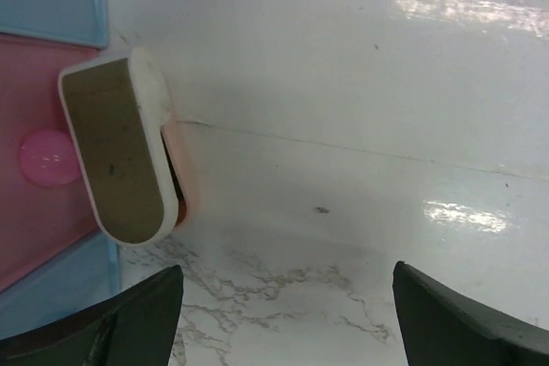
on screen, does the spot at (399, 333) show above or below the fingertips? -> below
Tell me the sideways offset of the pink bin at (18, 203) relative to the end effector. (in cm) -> 8.5 centimetres left
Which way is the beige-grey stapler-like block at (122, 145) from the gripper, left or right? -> left
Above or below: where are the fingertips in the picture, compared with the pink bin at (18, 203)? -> below
